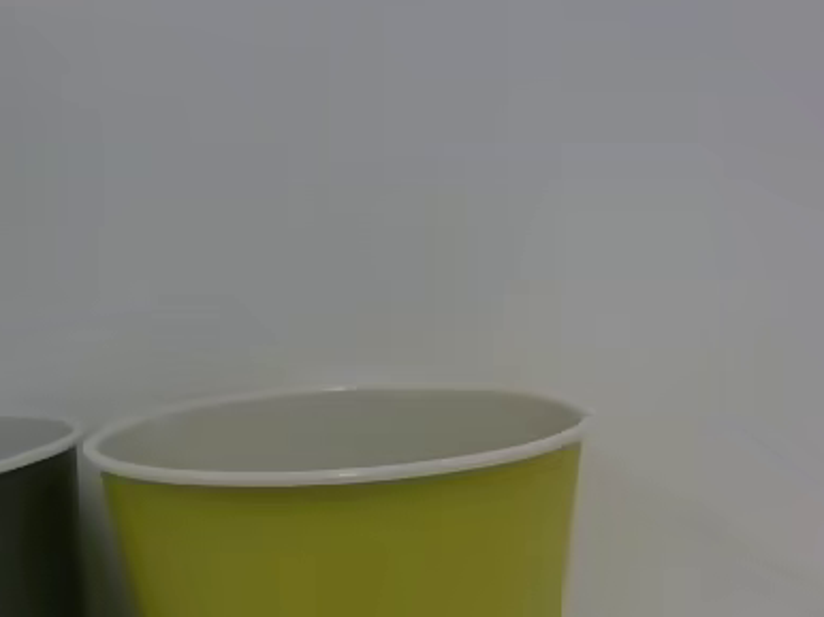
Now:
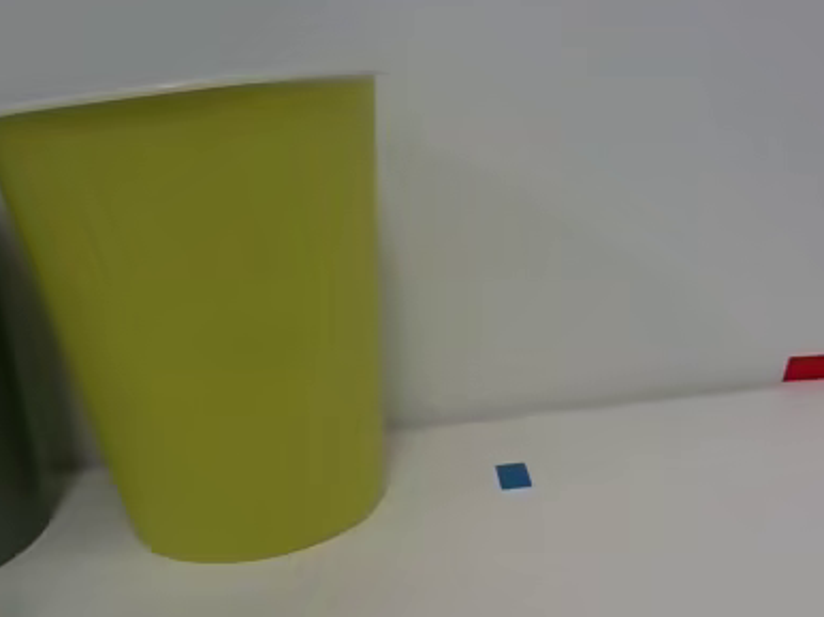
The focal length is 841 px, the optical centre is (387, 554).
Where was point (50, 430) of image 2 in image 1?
out of view
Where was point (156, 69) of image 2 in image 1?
[294, 362]
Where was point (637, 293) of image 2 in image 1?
out of view
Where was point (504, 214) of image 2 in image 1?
[672, 530]
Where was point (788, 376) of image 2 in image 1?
out of view
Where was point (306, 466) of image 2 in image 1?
out of view
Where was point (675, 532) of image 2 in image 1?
out of view
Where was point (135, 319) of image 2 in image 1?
out of view
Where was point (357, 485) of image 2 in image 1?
out of view
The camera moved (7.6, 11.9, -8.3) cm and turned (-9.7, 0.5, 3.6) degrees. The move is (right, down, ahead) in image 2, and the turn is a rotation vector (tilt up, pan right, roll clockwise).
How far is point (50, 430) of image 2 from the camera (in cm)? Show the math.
Match in image 1: out of view, so can't triangulate
Estimated depth ≈ 59.4 cm
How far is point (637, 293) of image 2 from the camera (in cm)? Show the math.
Match in image 1: out of view, so can't triangulate
Estimated depth ≈ 57.5 cm
